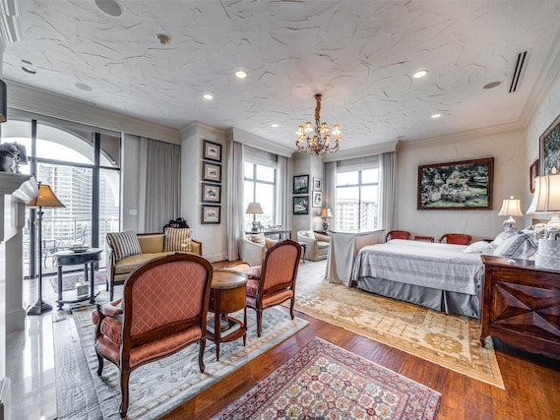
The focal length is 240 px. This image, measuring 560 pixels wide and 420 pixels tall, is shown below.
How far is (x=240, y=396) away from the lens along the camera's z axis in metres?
1.58

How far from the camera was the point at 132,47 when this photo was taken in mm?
2603

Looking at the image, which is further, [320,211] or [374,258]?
[320,211]

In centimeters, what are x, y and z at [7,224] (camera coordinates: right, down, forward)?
(-169, 9, 137)

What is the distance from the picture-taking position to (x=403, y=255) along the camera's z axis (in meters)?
3.41

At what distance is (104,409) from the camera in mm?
1419

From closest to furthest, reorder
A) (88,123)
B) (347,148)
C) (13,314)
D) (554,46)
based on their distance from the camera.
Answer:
(13,314) → (554,46) → (88,123) → (347,148)

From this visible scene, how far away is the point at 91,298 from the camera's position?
3.00 meters

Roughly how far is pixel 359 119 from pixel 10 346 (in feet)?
18.8

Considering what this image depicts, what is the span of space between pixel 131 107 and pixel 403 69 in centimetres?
442

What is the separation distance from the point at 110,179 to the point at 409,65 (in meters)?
5.53

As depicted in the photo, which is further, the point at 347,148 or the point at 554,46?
the point at 347,148

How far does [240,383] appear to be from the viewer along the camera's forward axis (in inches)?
67.4

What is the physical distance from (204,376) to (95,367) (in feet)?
2.93

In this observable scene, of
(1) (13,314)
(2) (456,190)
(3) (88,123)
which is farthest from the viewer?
(2) (456,190)

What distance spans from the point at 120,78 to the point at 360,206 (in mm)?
6275

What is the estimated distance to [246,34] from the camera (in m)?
2.45

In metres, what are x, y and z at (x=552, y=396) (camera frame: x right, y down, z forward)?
(1.88, 1.30, 1.74)

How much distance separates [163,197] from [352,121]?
14.3ft

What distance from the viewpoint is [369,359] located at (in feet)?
6.79

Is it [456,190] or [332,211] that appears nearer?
[456,190]

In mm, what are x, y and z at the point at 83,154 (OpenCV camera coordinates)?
(-3851, -1072, 4392)

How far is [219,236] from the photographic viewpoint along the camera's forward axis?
5.61 m
